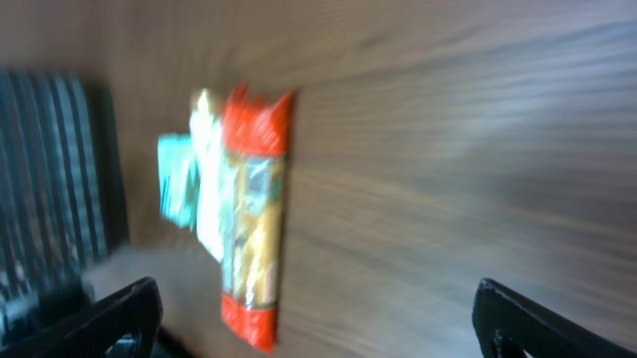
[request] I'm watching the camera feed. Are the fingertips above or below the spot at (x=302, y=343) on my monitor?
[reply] Above
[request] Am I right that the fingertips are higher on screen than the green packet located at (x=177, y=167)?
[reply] No
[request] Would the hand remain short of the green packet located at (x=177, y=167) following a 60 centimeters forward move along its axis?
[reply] No
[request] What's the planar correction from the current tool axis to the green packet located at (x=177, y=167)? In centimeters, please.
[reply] 18.2 centimeters to the left; 9.1 centimeters down
